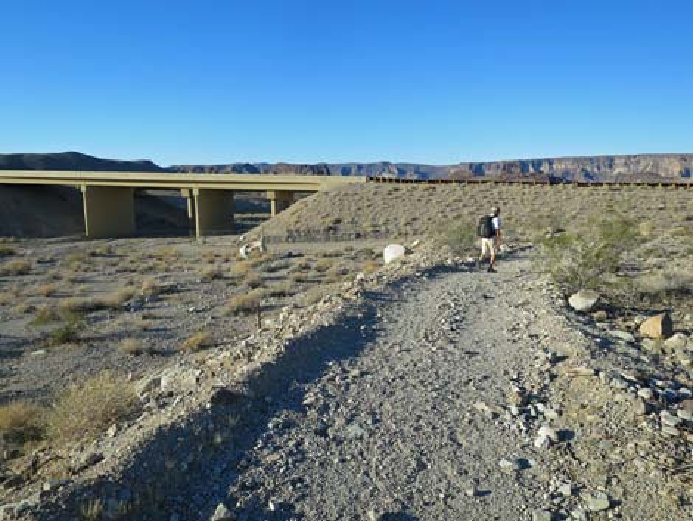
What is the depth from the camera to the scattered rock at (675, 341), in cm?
868.0
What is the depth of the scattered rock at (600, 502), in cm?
444.5
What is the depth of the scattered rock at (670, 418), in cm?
564.8
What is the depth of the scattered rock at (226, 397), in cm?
615.2
